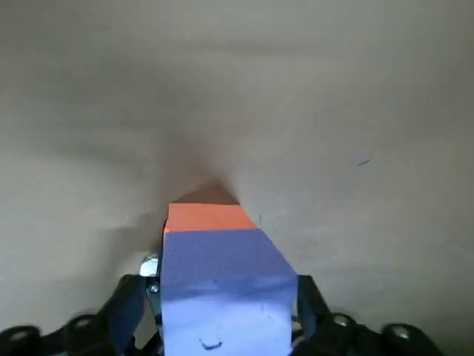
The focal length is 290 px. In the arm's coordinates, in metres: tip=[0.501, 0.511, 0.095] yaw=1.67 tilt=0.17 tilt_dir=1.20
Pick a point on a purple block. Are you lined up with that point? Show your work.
Purple block: at (229, 285)
Spot straight below the gripper: (222, 279)
Gap right in the image ≈ 0.000 m
Gap up in the image ≈ 0.016 m (measured parallel to the ground, though from here the point appears below the landing spot)
Image right, in the arm's axes = (cos(yaw), sin(yaw)) = (cos(1.67), sin(1.67)) = (-0.099, 0.995)
Image up, in the arm's axes = (-sin(yaw), cos(yaw)) = (-0.995, -0.099)
Move = gap right · image right + gap up · image up = 0.000 · (-0.099, 0.995) + 0.016 · (-0.995, -0.099) = (-0.016, -0.002) m
New position = tip + move = (0.501, 0.511) + (-0.016, -0.002) = (0.485, 0.509) m
Length of the move = √((-0.016)² + (-0.002)²) = 0.016 m
Lined up (within 0.02 m)? 0.016 < 0.02, so yes
